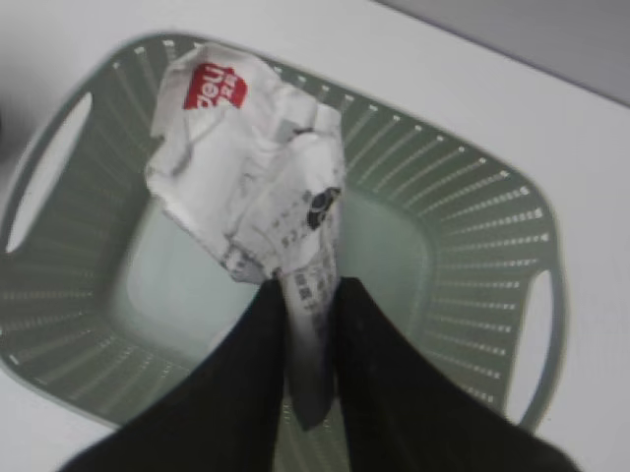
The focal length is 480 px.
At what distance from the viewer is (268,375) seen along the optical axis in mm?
82

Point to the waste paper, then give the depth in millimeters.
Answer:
(246, 166), 104 millimeters

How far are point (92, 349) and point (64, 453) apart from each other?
0.062m

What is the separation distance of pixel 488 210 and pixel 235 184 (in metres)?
0.155

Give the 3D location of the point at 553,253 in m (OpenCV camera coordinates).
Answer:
(0.100, 0.015, 0.205)

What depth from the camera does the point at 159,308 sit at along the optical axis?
0.246m

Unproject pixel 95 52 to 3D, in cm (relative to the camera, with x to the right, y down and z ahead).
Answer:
(-11.9, -8.9, 26.1)

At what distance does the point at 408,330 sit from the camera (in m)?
0.268

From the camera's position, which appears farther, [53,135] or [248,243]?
[53,135]

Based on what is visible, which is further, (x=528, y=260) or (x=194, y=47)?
(x=528, y=260)

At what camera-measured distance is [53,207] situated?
0.176 meters

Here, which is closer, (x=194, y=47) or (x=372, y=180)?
(x=194, y=47)

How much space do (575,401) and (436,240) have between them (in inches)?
5.01

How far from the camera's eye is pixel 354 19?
29.5 cm

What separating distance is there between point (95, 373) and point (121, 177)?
8.3 centimetres

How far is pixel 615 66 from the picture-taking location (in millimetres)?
300

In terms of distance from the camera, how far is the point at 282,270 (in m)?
0.105

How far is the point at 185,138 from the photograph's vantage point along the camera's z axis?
0.341ft
